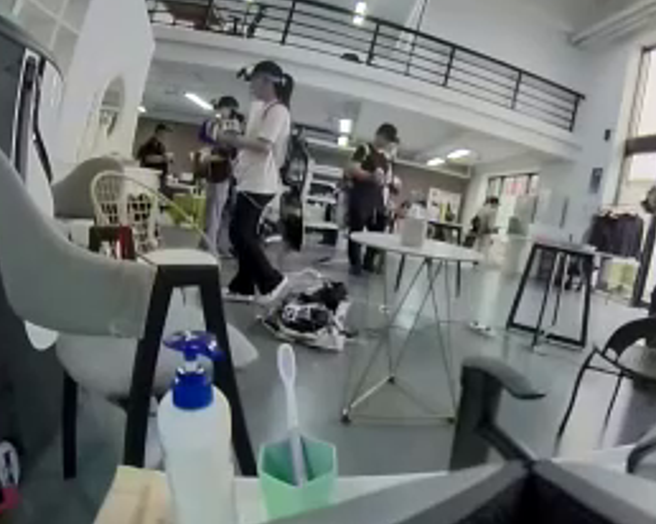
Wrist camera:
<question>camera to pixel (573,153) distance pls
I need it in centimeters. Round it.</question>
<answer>Approximately 540 cm.</answer>
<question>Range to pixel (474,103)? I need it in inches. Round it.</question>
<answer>Approximately 209 in.</answer>
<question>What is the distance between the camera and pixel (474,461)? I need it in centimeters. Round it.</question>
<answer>About 32 cm.</answer>
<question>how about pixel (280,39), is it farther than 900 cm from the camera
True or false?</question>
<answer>False</answer>
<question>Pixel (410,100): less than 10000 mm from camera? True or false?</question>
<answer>True</answer>
